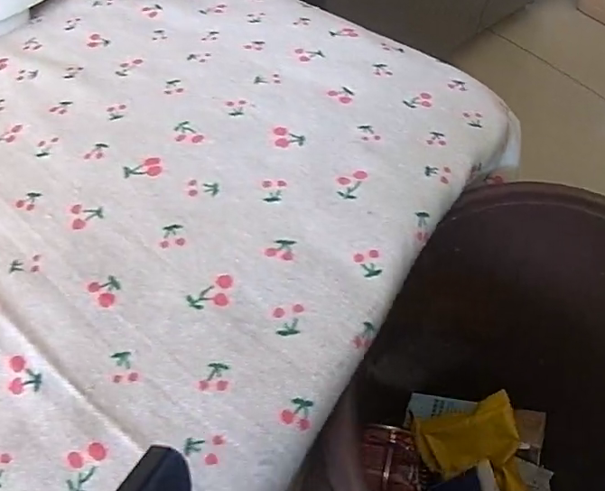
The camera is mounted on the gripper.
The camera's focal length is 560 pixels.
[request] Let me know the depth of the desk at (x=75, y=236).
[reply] 213mm from the camera.
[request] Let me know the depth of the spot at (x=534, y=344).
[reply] 377mm from the camera.
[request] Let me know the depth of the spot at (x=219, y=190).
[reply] 231mm from the camera.
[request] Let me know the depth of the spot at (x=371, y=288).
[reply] 204mm from the camera.
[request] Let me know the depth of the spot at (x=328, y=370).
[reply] 183mm from the camera.
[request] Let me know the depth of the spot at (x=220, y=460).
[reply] 159mm from the camera.
